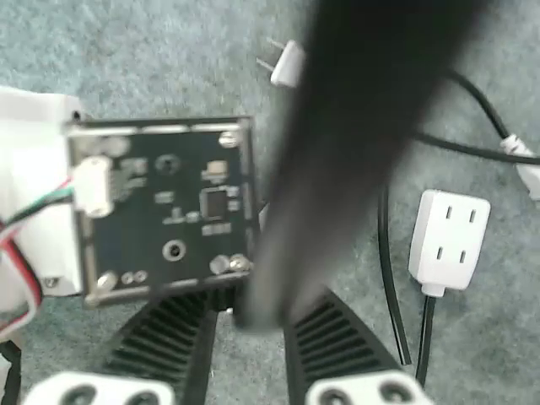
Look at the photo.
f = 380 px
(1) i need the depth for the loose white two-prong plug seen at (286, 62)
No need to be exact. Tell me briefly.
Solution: Looks like 8 in.
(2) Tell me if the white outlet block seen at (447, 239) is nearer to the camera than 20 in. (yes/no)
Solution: yes
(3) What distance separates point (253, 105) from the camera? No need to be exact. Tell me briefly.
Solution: That's 8 in.
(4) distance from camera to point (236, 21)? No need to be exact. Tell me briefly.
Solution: Its depth is about 8 in.
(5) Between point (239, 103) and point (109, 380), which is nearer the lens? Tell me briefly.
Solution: Pretty sure it's point (109, 380).
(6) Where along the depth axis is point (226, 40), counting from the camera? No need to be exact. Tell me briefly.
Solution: The camera is 8 in from point (226, 40).
